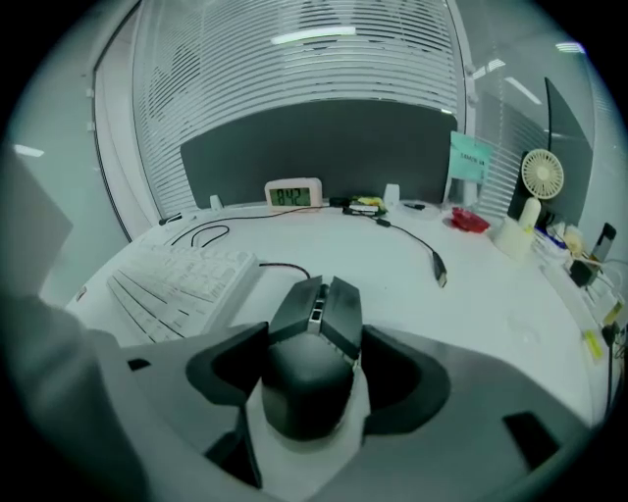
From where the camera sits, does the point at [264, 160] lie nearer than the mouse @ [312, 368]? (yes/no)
no

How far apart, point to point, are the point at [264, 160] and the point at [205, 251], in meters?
approximately 0.298 meters

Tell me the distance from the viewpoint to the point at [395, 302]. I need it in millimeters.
approximately 134 millimeters

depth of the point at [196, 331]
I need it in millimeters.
approximately 94 millimeters

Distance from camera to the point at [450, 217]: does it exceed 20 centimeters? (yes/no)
yes

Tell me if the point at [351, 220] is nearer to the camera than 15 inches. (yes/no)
yes

